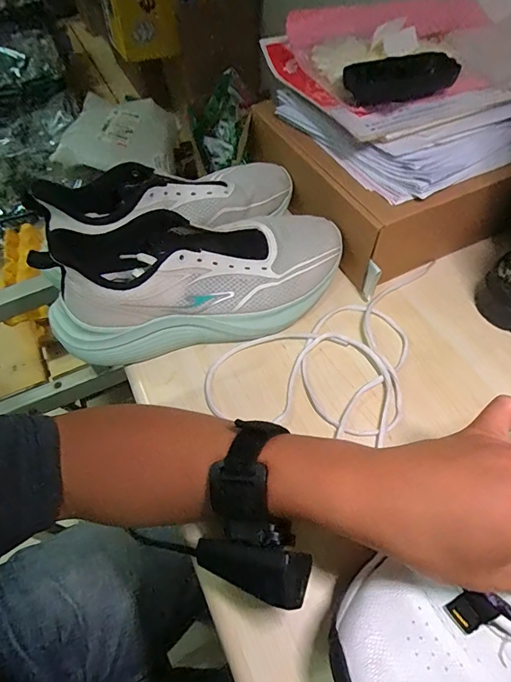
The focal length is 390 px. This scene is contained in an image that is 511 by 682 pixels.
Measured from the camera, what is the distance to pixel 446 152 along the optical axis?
0.382 m

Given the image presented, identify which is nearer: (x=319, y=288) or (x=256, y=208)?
(x=319, y=288)

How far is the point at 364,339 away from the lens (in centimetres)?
38.8

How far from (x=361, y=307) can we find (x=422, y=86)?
239mm

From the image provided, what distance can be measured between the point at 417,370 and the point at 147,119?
1015 millimetres

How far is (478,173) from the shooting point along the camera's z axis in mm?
387

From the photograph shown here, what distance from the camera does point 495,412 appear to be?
0.769 ft

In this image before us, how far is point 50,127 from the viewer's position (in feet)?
3.850

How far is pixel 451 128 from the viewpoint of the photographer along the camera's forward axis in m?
0.391

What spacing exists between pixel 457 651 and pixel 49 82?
1.636 m

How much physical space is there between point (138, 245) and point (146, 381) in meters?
0.124

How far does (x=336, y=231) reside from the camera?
398mm

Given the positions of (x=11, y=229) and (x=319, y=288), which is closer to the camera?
(x=319, y=288)

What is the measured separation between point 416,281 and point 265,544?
0.315 metres

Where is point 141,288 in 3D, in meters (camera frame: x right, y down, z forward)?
(-0.094, -0.043, 0.323)

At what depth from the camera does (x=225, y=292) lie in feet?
1.178

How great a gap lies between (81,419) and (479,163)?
17.02 inches

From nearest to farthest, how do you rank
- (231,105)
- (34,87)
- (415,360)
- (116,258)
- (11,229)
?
(116,258) < (415,360) < (231,105) < (11,229) < (34,87)

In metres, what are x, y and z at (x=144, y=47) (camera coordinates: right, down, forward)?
(-0.293, -0.778, 1.046)

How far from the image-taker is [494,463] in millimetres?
199

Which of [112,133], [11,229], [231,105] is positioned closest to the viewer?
[231,105]

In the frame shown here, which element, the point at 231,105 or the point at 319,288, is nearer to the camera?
the point at 319,288

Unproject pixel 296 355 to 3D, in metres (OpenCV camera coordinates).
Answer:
(0.039, 0.014, 0.378)
